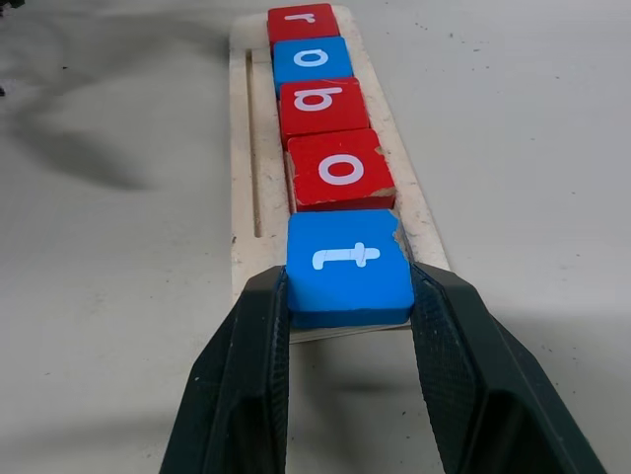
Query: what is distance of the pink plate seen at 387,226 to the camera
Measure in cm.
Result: I can't find the pink plate in this picture.
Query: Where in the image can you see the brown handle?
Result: I'd need a view that shows the brown handle, and this one doesn't.
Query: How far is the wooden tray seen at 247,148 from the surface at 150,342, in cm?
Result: Roughly 7.2 centimetres in a straight line.
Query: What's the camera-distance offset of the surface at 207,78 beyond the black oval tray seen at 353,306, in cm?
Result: There isn't a black oval tray in this view.
